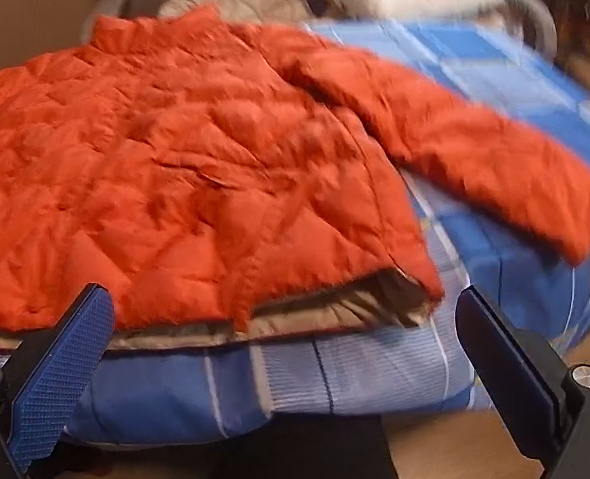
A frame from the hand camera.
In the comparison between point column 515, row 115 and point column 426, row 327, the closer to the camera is point column 426, row 327.
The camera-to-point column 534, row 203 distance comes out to 33.6 centimetres.
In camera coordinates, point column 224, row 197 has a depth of 31.0 centimetres.
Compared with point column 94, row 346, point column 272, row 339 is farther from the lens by 18.4 centimetres.
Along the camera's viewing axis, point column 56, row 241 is 28.7 centimetres out.
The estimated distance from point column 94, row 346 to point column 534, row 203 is 36.1 centimetres.
